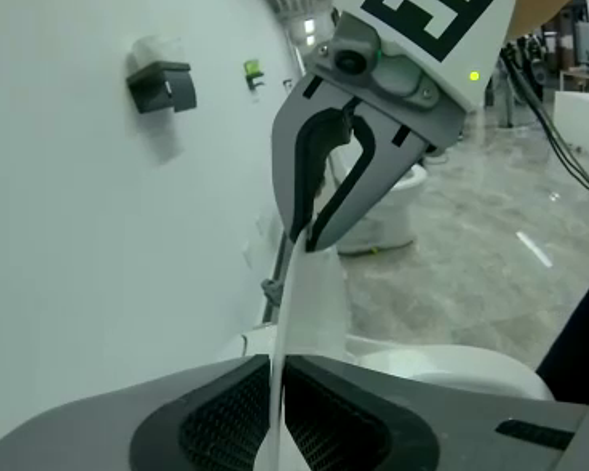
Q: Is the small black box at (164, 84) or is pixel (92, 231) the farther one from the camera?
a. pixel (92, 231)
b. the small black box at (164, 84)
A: b
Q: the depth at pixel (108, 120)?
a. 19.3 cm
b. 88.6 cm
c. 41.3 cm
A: c
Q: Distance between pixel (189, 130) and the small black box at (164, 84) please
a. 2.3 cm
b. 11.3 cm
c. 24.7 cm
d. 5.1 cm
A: c
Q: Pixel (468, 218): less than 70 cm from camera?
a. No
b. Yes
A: a
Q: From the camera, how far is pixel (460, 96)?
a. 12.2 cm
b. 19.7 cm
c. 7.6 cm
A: a
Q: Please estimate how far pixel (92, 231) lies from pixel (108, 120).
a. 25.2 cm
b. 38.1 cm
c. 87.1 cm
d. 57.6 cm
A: a
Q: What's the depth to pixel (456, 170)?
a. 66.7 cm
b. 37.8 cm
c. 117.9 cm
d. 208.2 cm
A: d
